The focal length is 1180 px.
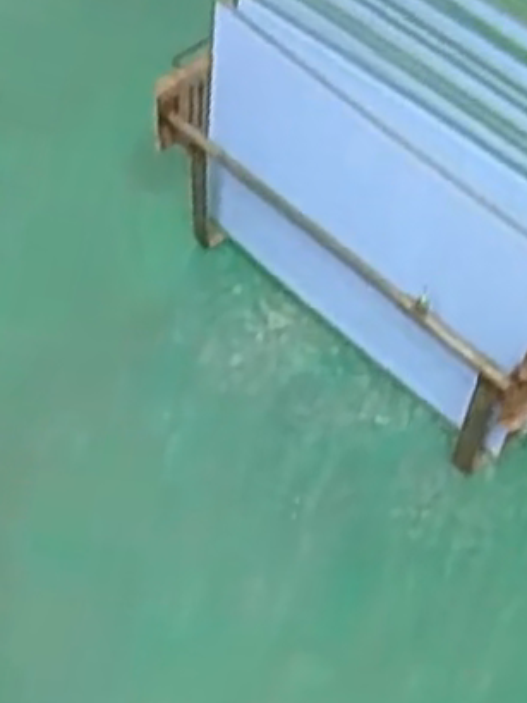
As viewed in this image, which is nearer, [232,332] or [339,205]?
[339,205]

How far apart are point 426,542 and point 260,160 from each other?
41.9 centimetres

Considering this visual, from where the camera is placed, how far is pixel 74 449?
4.284 feet

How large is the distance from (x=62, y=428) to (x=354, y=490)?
0.342 meters

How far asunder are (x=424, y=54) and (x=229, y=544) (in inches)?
20.44

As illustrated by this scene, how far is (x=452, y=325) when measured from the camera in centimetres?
112.6

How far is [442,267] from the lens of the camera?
1.106 metres

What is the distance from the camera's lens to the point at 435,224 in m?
1.096

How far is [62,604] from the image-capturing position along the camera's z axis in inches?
46.08

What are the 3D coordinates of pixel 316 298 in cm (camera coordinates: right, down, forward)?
(5.8, -5.7, 130.2)

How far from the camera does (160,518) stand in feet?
4.063

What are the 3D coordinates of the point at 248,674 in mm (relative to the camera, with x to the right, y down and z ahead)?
(-14, 307, 1103)

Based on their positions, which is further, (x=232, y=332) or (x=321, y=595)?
(x=232, y=332)

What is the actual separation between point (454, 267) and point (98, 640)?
1.614 ft

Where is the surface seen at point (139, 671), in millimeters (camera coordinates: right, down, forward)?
(-118, 305, 1104)

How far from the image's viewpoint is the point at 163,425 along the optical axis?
1.307m

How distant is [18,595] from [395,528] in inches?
15.37

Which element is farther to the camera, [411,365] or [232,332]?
[232,332]

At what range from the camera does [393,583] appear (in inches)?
45.75

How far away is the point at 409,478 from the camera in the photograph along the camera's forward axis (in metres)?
1.232

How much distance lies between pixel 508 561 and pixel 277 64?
0.543 metres
